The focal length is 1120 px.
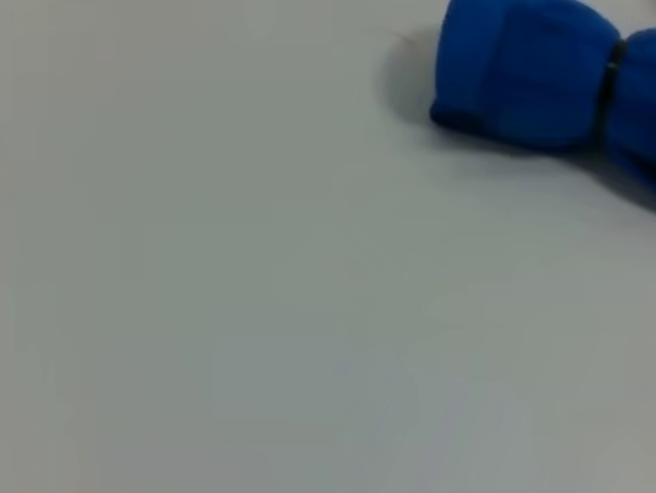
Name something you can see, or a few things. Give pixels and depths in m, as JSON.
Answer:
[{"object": "blue rolled cloth", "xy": [638, 97], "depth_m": 0.430}]

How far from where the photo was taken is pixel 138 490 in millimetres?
384

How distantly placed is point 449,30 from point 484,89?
0.093ft

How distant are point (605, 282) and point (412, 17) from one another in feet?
0.624

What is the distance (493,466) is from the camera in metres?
0.379

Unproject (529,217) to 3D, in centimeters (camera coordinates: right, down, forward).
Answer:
(8.2, -1.2, 45.7)

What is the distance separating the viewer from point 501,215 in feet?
1.503

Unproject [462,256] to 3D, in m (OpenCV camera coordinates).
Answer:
(0.053, 0.004, 0.445)

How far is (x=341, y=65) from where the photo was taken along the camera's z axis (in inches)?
21.11

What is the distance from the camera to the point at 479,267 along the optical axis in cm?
44.1

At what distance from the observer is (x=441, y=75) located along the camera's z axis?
46.2 cm

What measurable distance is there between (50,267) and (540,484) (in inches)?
8.49

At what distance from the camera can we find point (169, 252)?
46.2 cm

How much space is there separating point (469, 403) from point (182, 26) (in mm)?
267

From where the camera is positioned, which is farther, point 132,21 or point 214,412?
point 132,21

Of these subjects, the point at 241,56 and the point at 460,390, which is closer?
the point at 460,390

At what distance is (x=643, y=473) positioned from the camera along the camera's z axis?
0.372 meters
